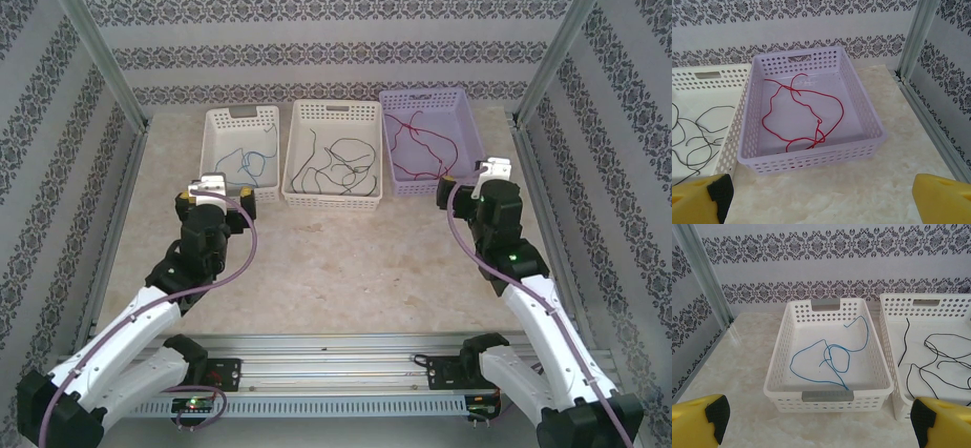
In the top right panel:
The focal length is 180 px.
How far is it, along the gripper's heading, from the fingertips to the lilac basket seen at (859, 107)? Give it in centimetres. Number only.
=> 32.0
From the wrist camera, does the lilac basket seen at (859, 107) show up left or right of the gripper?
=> right
